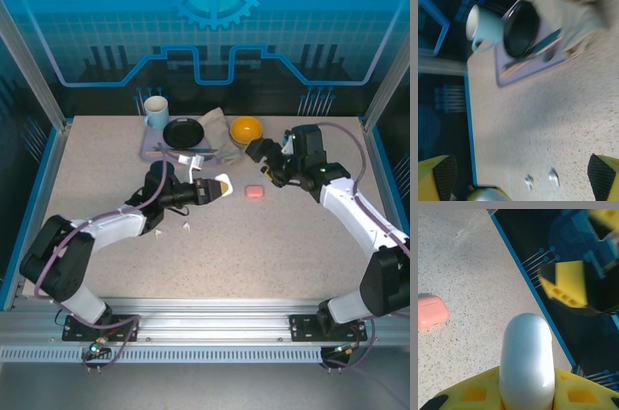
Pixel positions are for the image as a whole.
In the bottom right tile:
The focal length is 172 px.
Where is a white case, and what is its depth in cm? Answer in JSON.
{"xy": [527, 361], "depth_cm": 5.8}
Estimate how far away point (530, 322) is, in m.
0.07
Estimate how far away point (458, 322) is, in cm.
31.0
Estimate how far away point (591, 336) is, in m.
0.66
